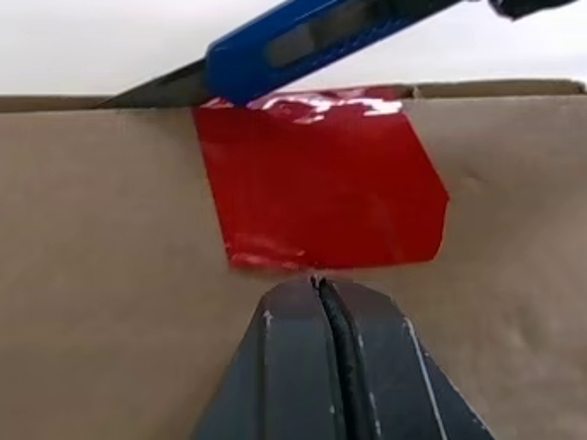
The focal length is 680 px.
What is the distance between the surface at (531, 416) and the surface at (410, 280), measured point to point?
Estimated: 2.9 cm.

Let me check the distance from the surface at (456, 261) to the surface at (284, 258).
They're about 3.1 cm apart.

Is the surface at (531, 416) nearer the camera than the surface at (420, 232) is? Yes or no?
yes

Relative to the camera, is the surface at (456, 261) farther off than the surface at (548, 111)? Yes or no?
no

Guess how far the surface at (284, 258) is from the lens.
The camera is 11.4 cm from the surface at (284, 258).

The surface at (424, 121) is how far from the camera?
Around 14.2 cm.

